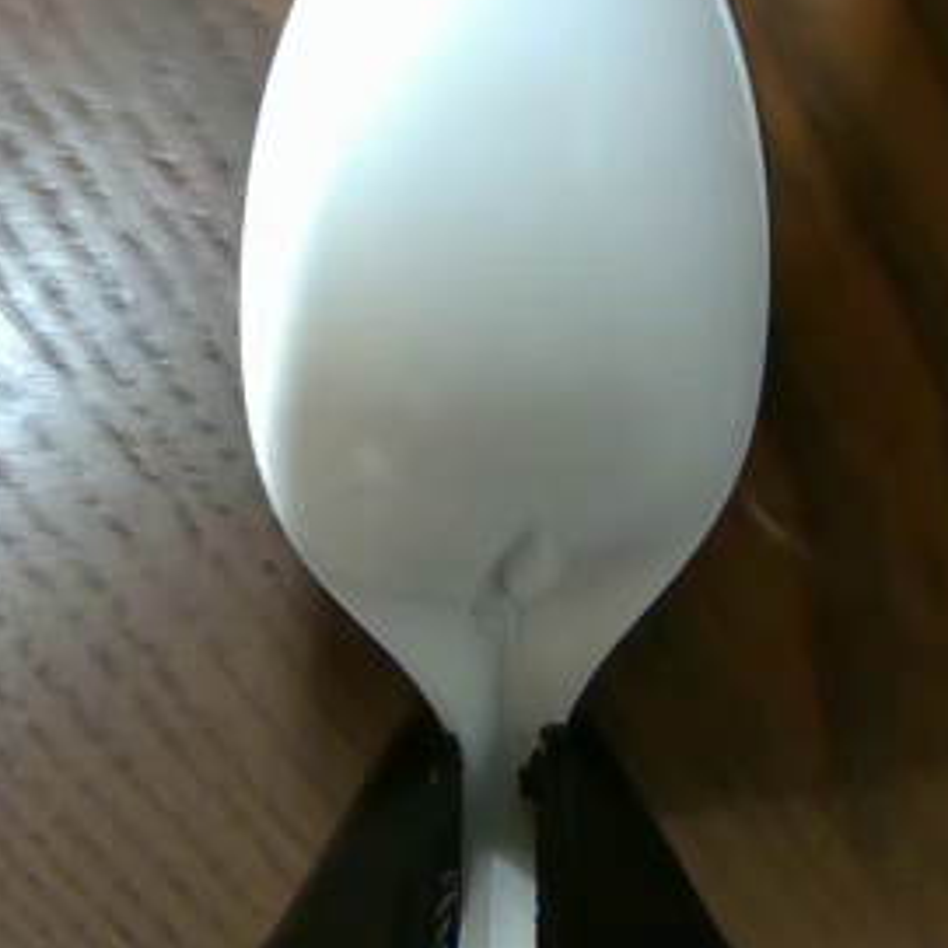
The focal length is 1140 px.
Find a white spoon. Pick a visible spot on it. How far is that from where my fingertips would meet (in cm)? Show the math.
Where the fingertips would meet: at (472, 782), depth ~ 9.5 cm
White spoon: at (501, 222), depth ~ 8.0 cm
Forward = object depth - fingertip depth = 8.0 - 9.5 = -1.5 cm
Right of the fingertips ~ 0.2 cm
Down from the fingertips ~ -4.5 cm
Straight-line distance = sqrt(forward**2 + right**2 + down**2) = sqrt((-1.5)**2 + 0.2**2 + (-4.5)**2) = 4.7 cm
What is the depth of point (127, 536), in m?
0.090
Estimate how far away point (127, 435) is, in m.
0.087
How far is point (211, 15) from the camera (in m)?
0.077
